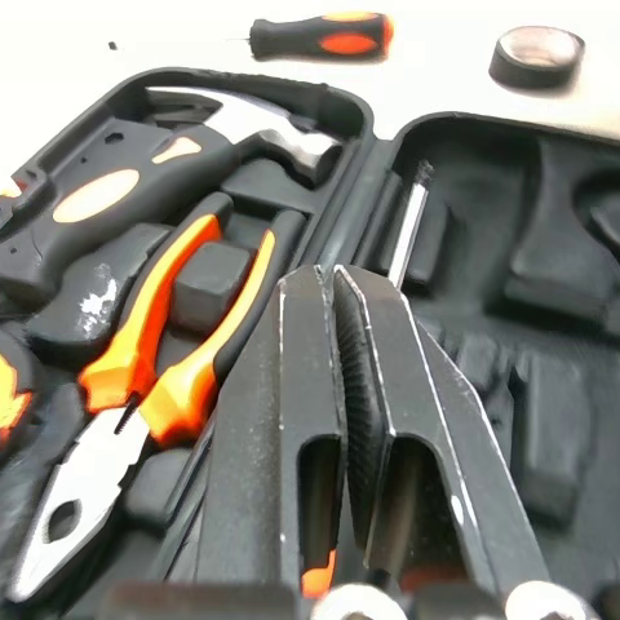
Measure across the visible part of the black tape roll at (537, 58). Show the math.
True span ≈ 4.9 cm
Endpoints: (493, 54), (579, 62)
Apparent span = √((579 - 493)² + (62 - 54)²) = 86 px
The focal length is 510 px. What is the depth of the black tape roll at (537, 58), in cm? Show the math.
Distance = focal length · true span / apparent span = 510 · 4.9 / 86 = 29.1 cm
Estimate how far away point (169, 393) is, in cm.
16.2
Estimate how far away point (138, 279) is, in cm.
19.3
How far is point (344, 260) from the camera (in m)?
0.187
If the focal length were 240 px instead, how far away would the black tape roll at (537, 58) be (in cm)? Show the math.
Distance = focal length · true span / apparent span = 240 · 4.9 / 86 = 13.7 cm
